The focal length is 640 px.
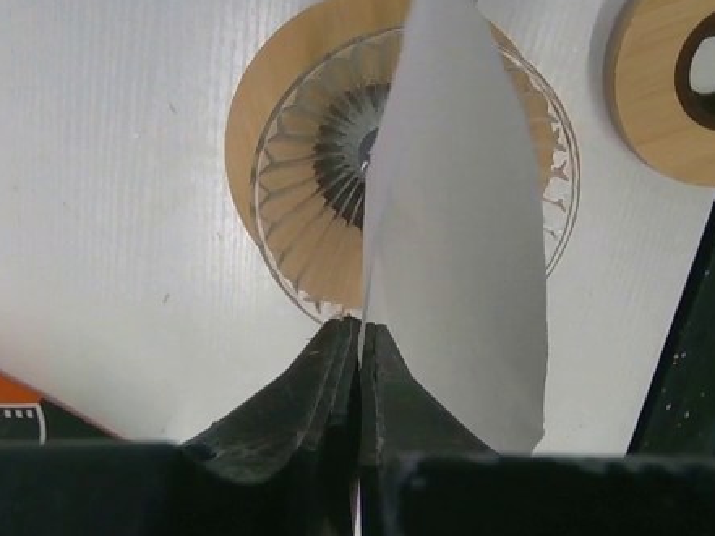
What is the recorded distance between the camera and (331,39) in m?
0.22

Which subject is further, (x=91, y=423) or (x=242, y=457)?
(x=91, y=423)

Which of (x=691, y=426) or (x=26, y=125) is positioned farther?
(x=691, y=426)

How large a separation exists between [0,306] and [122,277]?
0.239 ft

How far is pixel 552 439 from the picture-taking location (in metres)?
0.41

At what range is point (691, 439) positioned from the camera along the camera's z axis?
0.41 metres

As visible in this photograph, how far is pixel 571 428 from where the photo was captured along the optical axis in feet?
1.33

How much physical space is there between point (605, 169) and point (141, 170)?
0.822ft

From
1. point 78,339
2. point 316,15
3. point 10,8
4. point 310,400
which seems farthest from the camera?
point 78,339

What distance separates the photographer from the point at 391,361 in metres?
0.11

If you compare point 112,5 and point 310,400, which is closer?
point 310,400

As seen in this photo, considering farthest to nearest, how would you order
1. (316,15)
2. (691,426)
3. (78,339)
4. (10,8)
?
(691,426) → (78,339) → (10,8) → (316,15)

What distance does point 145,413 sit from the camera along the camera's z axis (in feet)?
1.29

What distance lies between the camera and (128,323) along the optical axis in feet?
1.22

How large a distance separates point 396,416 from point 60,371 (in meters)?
0.35

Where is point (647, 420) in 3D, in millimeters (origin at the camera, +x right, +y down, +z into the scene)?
(189, 99, 406)

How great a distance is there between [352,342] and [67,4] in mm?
272

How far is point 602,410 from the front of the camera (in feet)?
1.32

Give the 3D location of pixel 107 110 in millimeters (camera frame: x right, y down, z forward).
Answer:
(-128, -81, 327)

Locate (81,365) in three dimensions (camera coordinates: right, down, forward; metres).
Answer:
(-0.163, 0.058, 0.381)

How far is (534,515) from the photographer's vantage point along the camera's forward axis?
3.1 cm

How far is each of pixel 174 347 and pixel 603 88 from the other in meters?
0.28

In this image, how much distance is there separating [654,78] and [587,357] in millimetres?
171
